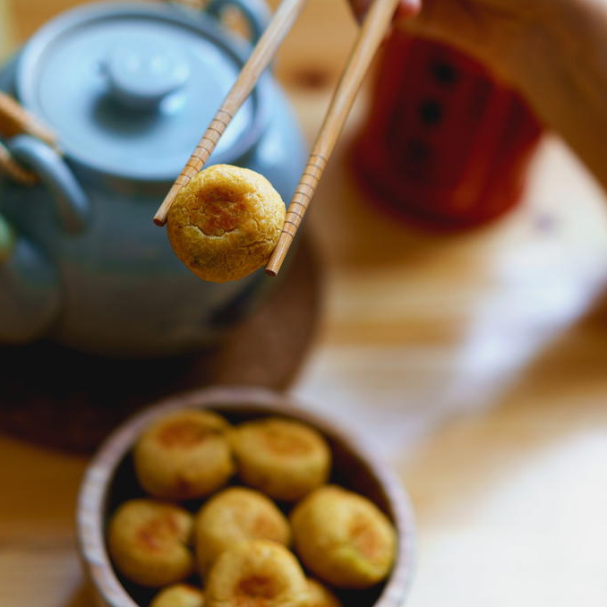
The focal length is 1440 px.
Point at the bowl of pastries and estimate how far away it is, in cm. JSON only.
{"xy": [242, 541], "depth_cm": 55.6}
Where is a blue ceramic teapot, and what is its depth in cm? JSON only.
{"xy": [110, 175], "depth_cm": 59.7}
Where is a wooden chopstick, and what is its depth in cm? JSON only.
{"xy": [381, 10], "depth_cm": 56.0}
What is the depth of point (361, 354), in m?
0.705
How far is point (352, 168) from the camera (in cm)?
80.5
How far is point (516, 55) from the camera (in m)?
0.695
